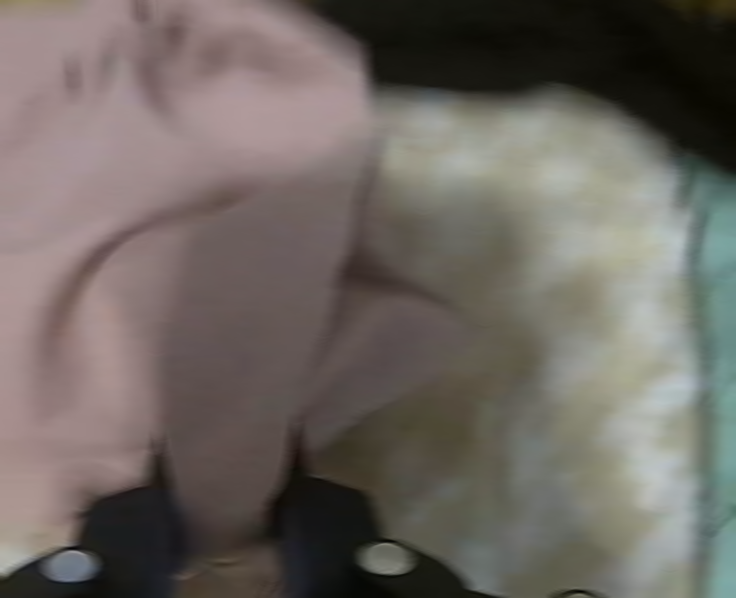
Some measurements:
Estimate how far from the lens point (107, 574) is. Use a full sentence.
The distance between the lens and point (107, 574) is 7.6 centimetres.
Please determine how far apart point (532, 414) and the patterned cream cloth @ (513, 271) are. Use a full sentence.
Between point (532, 414) and the patterned cream cloth @ (513, 271), the distance is 4.3 centimetres.
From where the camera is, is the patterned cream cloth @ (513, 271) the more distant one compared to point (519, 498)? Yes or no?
yes
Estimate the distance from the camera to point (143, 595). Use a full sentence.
Measured from the camera, point (143, 595) is 7.4 centimetres away.
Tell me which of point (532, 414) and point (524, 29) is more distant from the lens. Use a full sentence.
As for point (532, 414) and point (524, 29), the farther away is point (524, 29).
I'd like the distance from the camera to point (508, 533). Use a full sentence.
The photo places point (508, 533) at a depth of 13.3 centimetres.
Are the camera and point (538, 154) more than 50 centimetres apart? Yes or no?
no
